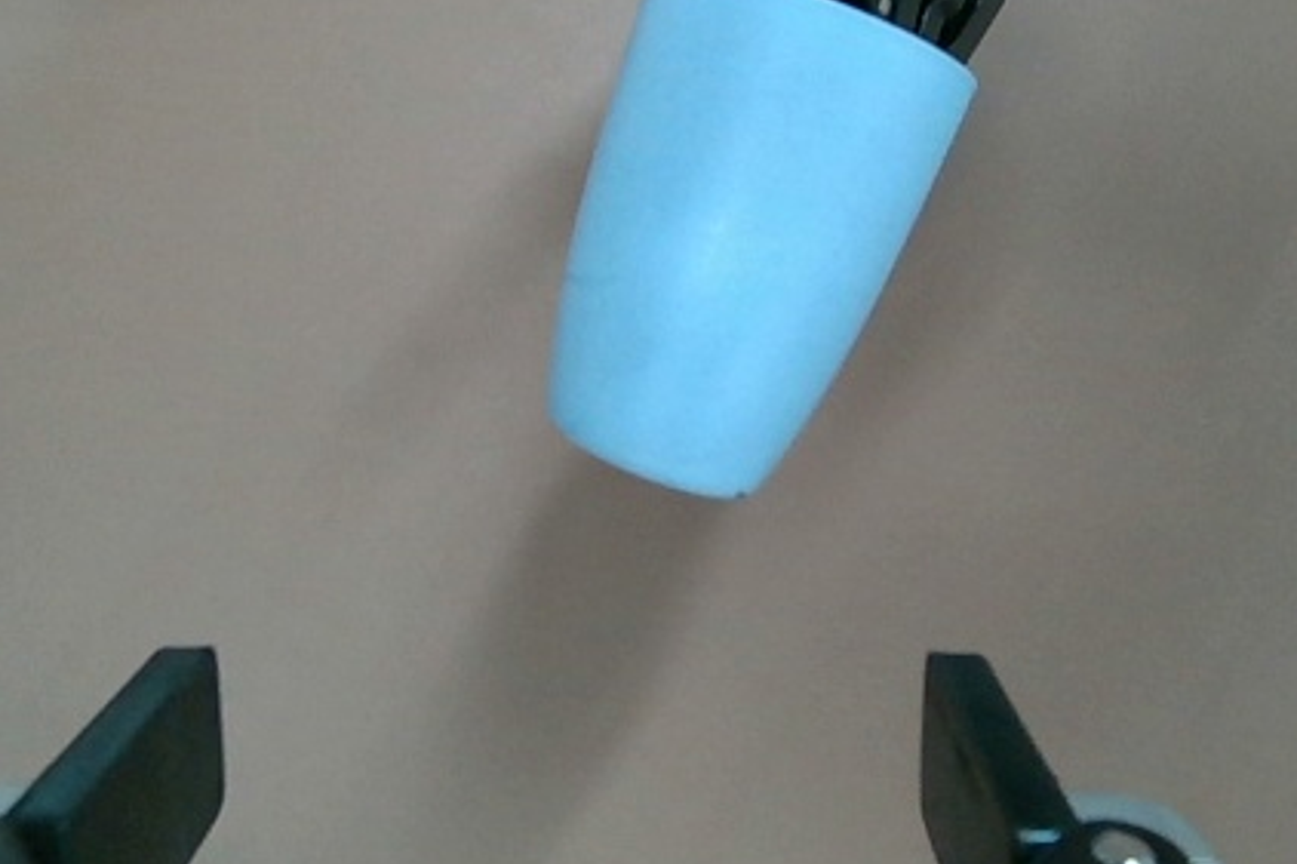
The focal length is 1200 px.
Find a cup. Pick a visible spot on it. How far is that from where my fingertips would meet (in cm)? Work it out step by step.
Where the fingertips would meet: at (571, 725), depth: about 16.4 cm
Cup: at (782, 124), depth: about 28.3 cm
Forward = object depth - fingertip depth = 28.3 - 16.4 = 11.9 cm
Right of the fingertips: about 4.3 cm
Down from the fingertips: about -9.8 cm
Distance = sqrt(forward^2 + right^2 + down^2) = sqrt(11.9^2 + 4.3^2 + (-9.8)^2) = 16.0 cm
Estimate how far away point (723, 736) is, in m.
0.542
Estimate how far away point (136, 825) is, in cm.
12.6
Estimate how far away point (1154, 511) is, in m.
0.585
